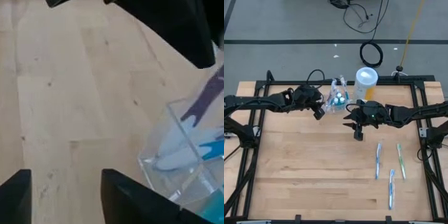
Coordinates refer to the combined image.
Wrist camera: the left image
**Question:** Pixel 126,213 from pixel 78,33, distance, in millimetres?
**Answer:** 382mm

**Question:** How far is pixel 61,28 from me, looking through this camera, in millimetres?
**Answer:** 439mm

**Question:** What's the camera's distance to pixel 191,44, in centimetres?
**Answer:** 21cm

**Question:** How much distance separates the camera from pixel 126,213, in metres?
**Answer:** 0.08m

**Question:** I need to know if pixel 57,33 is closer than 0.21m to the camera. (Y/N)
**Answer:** N

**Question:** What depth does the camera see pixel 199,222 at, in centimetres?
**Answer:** 7cm

